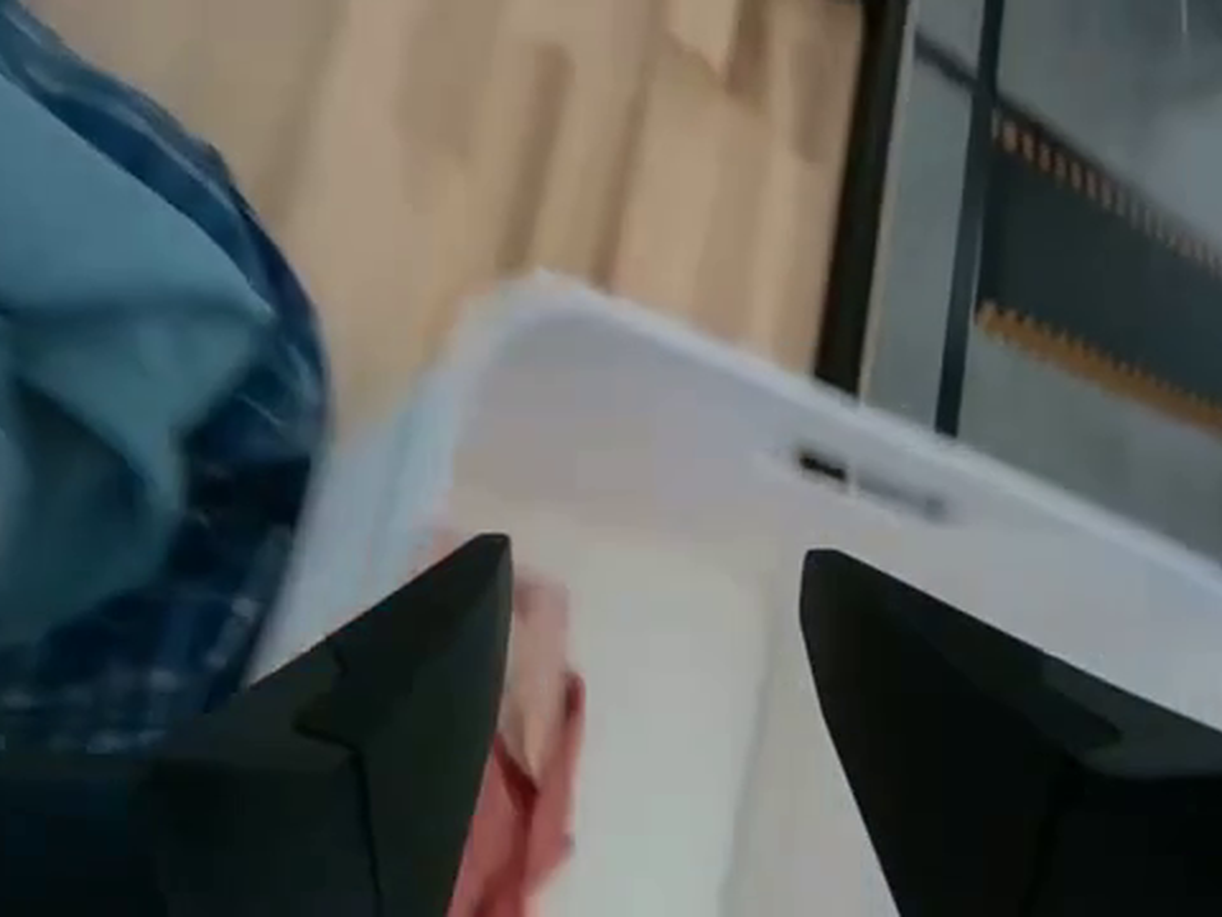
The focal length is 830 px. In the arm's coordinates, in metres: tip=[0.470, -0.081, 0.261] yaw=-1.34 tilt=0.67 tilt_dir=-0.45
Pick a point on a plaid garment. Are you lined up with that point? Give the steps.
Plaid garment: pixel (245, 485)
Going straight down, the gripper lands at: (314, 585)
Error right in the image ≈ -0.034 m
Error up in the image ≈ 0.034 m
Image right, in the arm's axes = (cos(yaw), sin(yaw)) = (cos(-1.34), sin(-1.34)) = (0.229, -0.973)
Image up, in the arm's axes = (-sin(yaw), cos(yaw)) = (0.973, 0.229)
Move = error right · image right + error up · image up = -0.034 · (0.229, -0.973) + 0.034 · (0.973, 0.229) = (0.025, 0.041) m
New position = tip + move = (0.470, -0.081) + (0.025, 0.041) = (0.495, -0.040) m
Length of the move = √(0.025² + 0.041²) = 0.048 m
Lined up (within 0.02 m)? 0.048 ≥ 0.02, so no
